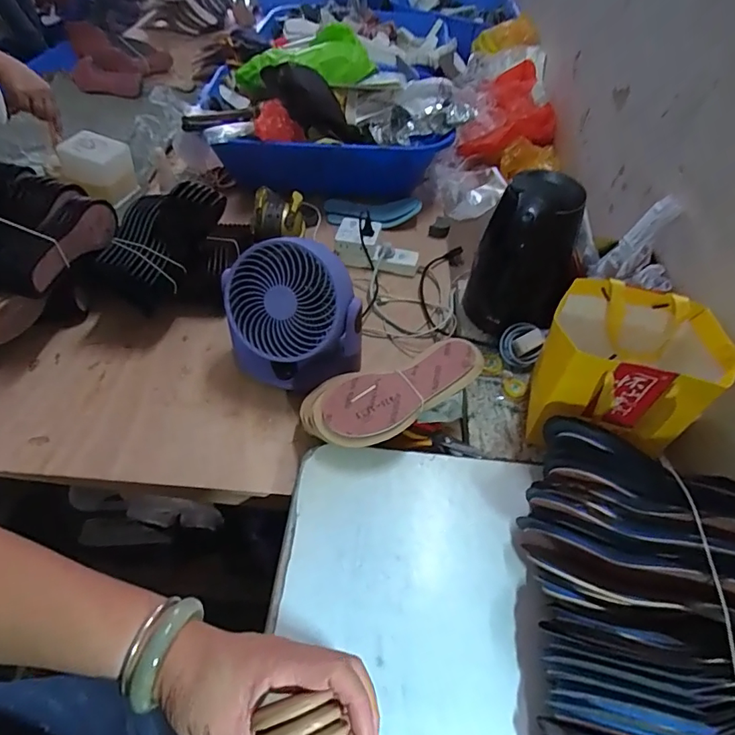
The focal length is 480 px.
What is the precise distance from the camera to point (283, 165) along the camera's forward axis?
43.06 inches

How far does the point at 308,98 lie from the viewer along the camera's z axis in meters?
1.044

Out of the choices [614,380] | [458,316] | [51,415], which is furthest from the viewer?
[458,316]

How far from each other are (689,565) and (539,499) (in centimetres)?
15.2

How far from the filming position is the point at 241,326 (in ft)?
2.335

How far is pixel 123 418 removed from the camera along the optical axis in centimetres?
74.8

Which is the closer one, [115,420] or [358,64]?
[115,420]

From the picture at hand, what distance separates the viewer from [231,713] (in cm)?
27.8

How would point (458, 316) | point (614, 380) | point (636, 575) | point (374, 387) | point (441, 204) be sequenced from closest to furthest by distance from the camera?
point (636, 575)
point (614, 380)
point (374, 387)
point (458, 316)
point (441, 204)

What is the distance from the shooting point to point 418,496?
633 millimetres

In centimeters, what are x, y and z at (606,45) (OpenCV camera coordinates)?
(53.9, -72.5, 109.1)

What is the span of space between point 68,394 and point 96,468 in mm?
146

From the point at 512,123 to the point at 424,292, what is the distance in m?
0.661

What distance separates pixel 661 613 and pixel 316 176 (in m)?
1.043

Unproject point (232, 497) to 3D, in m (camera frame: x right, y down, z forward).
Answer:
(-0.199, 0.192, 0.712)

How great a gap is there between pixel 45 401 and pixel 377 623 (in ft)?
1.966

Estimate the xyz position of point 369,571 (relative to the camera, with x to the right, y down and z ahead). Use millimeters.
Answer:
(3, 237, 564)

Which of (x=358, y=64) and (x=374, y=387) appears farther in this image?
(x=358, y=64)

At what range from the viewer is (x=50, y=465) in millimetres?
688

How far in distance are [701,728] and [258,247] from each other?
2.270ft

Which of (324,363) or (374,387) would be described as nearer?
(374,387)

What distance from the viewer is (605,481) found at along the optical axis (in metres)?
0.537

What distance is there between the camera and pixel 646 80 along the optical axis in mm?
916
